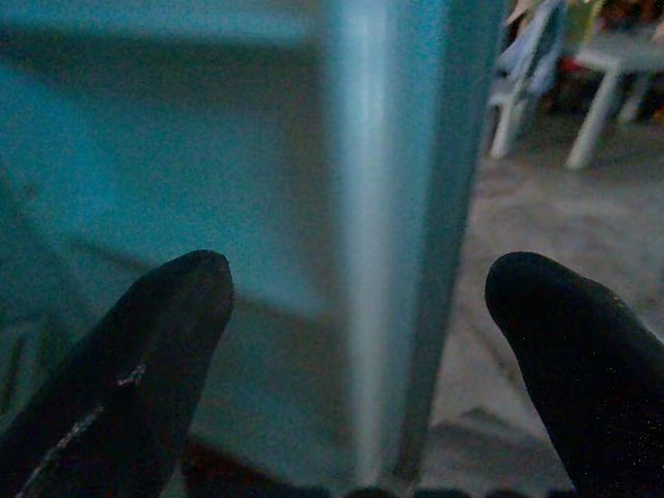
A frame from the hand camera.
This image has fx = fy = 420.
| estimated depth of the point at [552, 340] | 8.1 cm. |
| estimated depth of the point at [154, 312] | 7.1 cm. |
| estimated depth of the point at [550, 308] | 8.3 cm. |
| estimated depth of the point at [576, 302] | 7.7 cm. |
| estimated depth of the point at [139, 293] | 7.8 cm. |
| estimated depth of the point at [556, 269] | 9.1 cm. |
